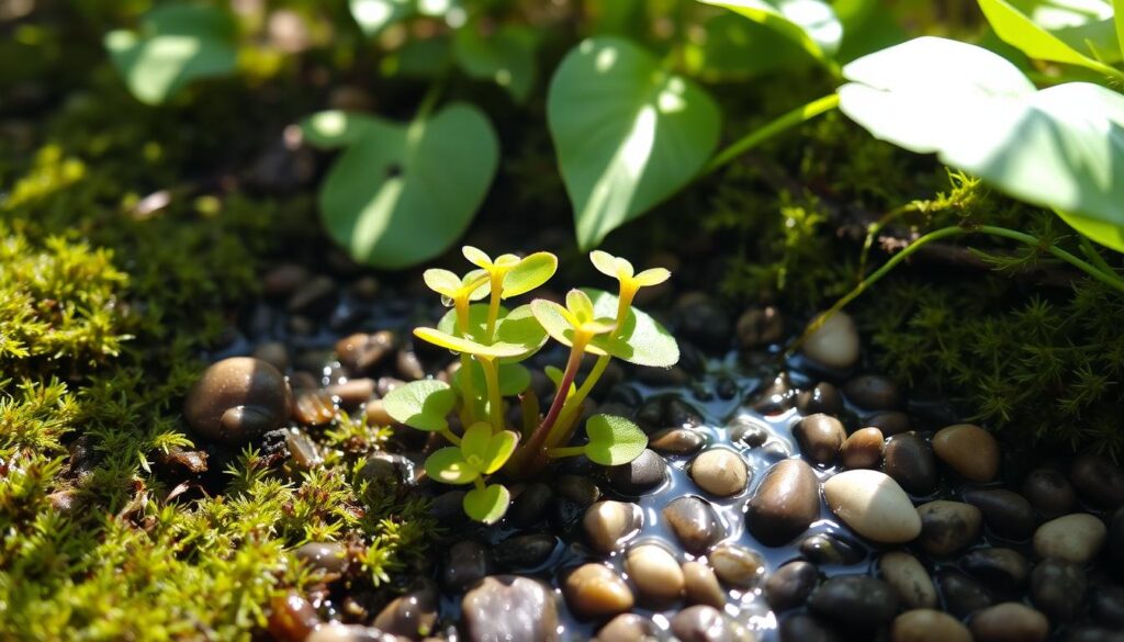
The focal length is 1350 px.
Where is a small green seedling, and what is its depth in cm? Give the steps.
Location: (509, 379)
Edge pixels: (426, 471), (662, 269)
Apparent span = sqrt((662 - 426)^2 + (471 - 269)^2) = 311 px
Real span ≈ 5.9 cm
Distance = focal length * real span / apparent span = 1350 * 5.9 / 311 = 25.6 cm
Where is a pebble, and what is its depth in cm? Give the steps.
Location: (237, 401)
Edge pixels: (183, 414), (288, 387)
Apparent span = sqrt((288 - 183)^2 + (414 - 387)^2) = 108 px
Real span ≈ 2.2 cm
Distance = focal length * real span / apparent span = 1350 * 2.2 / 108 = 27.5 cm
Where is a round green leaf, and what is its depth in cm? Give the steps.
Location: (625, 132)
Edge pixels: (618, 226), (627, 42)
Apparent span = sqrt((627 - 618)^2 + (226 - 42)^2) = 184 px
Real span ≈ 4.1 cm
Distance = focal length * real span / apparent span = 1350 * 4.1 / 184 = 30.1 cm
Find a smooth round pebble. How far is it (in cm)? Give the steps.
Location: (873, 506)
Edge pixels: (829, 479), (919, 533)
Apparent span = sqrt((919 - 829)^2 + (533 - 479)^2) = 105 px
Real span ≈ 2.0 cm
Distance = focal length * real span / apparent span = 1350 * 2.0 / 105 = 25.7 cm
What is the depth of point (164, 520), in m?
0.252
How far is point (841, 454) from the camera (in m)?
0.273
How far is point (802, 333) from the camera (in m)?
0.301
